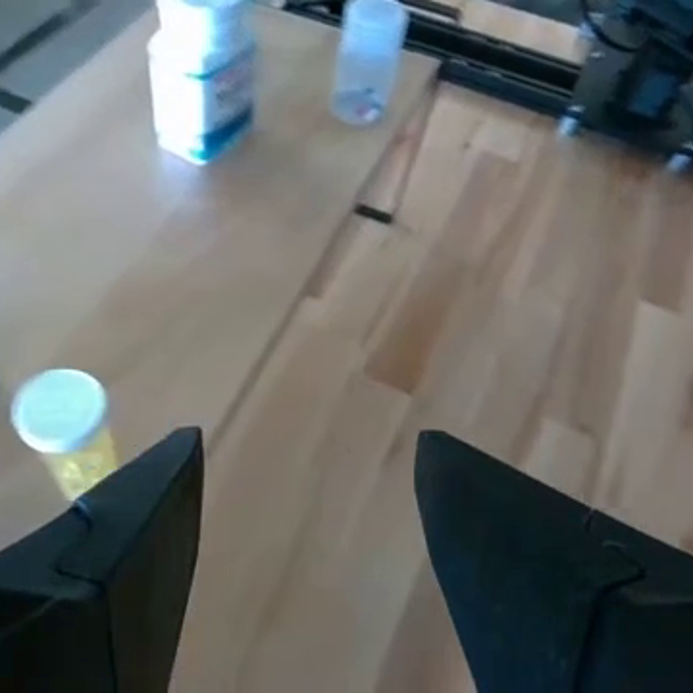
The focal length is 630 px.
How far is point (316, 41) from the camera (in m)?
0.40
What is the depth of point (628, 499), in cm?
39.9
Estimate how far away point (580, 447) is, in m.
0.42
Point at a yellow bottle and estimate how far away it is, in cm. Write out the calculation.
Position in the image: (62, 418)
Endpoints: (36, 451), (106, 399)
Apparent size = sqrt((106 - 36)^2 + (451 - 399)^2) = 87 px
Real size ≈ 2.5 cm
Depth = focal length * real size / apparent size = 630 * 2.5 / 87 = 18.1 cm
